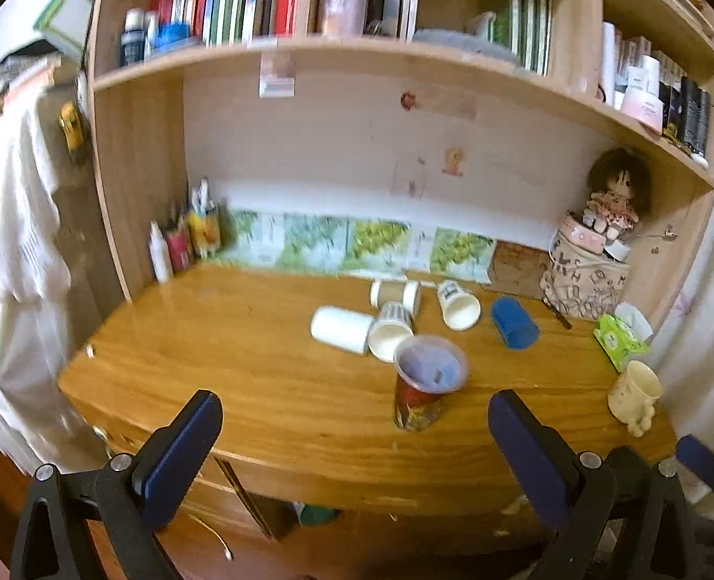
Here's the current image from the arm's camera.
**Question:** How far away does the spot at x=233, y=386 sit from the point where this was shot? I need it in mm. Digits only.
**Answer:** 420

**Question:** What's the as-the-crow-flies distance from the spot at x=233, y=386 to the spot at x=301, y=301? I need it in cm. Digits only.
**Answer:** 23

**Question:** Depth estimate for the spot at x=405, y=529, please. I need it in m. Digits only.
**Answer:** 0.82

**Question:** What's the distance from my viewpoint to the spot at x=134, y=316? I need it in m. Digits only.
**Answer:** 0.52

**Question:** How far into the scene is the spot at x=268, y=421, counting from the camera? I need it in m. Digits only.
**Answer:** 0.38

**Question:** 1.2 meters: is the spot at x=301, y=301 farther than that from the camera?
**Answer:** No.

